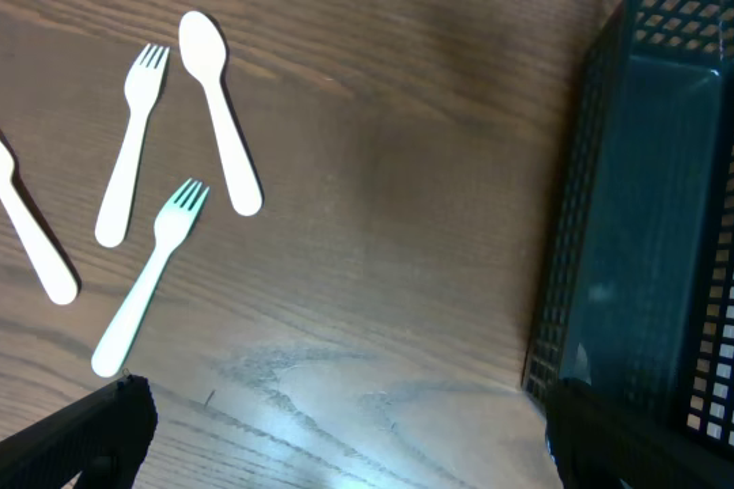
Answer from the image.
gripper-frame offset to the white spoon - left: 11 cm, up: 6 cm, forward: 30 cm
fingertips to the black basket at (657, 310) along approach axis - 19 cm
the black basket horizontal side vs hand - right
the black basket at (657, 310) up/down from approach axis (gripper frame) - down: 10 cm
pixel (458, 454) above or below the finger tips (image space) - below
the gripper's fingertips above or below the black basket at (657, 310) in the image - below
